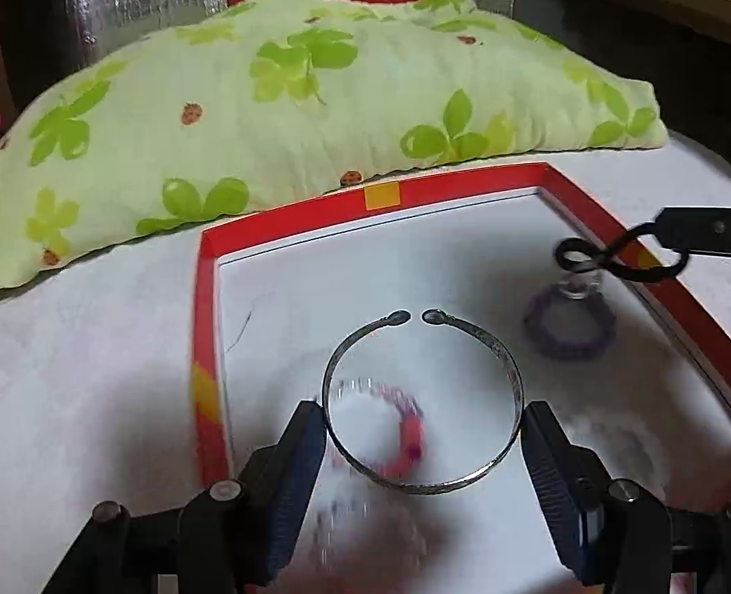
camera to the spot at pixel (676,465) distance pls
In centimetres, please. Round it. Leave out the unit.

15

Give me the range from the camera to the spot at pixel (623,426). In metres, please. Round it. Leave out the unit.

0.17

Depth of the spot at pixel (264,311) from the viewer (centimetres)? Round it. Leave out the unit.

24

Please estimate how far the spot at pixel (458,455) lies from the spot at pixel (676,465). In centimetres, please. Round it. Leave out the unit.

11

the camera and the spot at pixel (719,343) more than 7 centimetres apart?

Yes.

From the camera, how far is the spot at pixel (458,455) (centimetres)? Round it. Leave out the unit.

17

